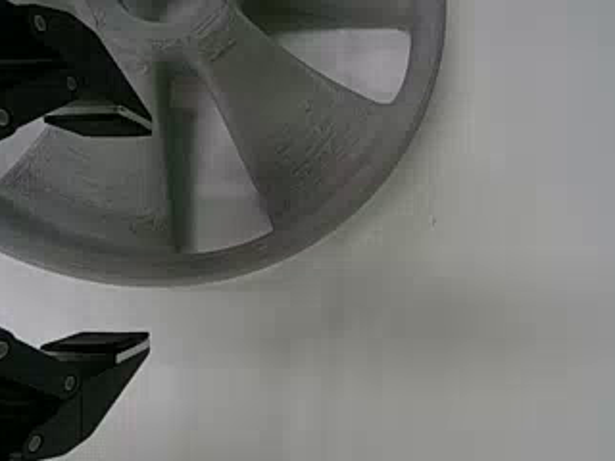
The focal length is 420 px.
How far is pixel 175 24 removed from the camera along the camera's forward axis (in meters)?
0.201

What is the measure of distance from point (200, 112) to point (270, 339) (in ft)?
0.458

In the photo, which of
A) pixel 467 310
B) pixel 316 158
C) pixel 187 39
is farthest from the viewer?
pixel 467 310

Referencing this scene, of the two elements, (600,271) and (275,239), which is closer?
(275,239)

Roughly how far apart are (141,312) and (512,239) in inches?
9.24

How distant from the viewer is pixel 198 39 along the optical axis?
0.204 metres

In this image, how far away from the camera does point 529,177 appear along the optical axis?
0.265 meters

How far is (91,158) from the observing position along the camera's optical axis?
0.724 feet

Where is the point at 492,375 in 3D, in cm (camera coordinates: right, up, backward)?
(12.2, -9.6, -26.5)

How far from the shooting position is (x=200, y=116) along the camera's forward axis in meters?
0.243

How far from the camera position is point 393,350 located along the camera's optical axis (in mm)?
259

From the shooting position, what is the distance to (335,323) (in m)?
0.255

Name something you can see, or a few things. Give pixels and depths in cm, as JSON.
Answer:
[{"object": "wheel", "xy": [306, 158], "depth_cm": 23.2}]

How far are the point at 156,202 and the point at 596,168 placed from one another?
0.920 ft

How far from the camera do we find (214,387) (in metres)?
0.249

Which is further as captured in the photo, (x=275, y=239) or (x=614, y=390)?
(x=614, y=390)

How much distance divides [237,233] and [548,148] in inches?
8.23

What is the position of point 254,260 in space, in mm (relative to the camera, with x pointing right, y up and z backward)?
(-26, -15, -207)
